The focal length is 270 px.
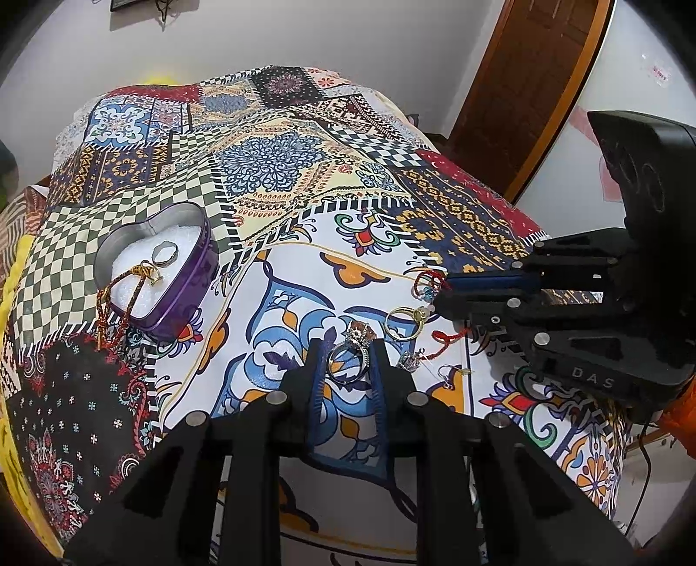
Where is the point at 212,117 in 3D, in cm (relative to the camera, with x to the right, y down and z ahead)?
(-27.0, -32.3, 40.8)

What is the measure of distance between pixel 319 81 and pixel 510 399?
0.729 meters

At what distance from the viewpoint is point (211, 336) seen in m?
0.137

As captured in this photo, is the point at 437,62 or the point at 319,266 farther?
the point at 437,62

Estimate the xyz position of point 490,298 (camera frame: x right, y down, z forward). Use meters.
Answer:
(0.072, 0.009, 0.124)

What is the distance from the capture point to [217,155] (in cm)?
25.9

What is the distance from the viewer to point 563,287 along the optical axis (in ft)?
0.391

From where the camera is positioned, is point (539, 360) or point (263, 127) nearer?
point (539, 360)

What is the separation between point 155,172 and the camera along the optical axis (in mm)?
272

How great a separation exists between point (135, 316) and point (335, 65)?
1565 mm

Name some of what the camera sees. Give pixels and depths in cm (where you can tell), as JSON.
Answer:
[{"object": "gold ring", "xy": [402, 322]}, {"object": "thin wire earring", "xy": [450, 376]}, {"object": "small crystal charm", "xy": [409, 360], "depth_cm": 12.5}, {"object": "patterned cloth", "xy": [278, 278], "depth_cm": 14.9}, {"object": "plain silver band", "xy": [164, 254]}, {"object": "heart-shaped purple tin", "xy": [191, 283], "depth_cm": 14.9}]

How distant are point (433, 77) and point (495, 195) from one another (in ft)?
5.823

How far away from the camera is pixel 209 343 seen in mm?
134

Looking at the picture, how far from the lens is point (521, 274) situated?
4.98 inches

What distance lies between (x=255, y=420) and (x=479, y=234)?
23.9cm

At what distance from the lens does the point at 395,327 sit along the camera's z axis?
0.448ft

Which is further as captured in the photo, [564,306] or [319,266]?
[319,266]

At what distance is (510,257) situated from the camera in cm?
20.5
